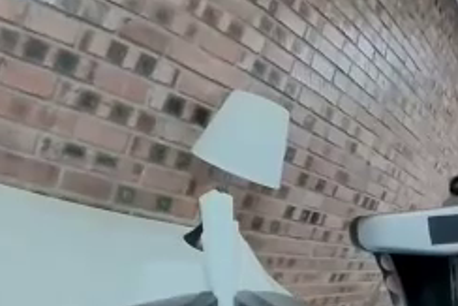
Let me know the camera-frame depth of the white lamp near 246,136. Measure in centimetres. 57.4 centimetres.
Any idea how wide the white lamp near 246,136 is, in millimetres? 169 millimetres.
